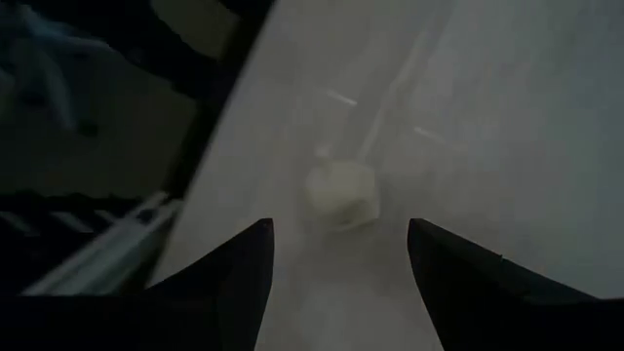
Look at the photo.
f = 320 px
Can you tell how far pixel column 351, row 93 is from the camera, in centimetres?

It's 15.5 centimetres away.

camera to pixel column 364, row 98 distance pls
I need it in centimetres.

About 15.3 centimetres.

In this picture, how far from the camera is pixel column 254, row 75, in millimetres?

Depth: 170 millimetres.

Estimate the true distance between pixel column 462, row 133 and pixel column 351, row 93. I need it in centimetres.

Somewhere around 5.4 centimetres.

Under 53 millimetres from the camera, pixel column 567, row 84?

No.

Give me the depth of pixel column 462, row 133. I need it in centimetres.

14.0 centimetres from the camera.

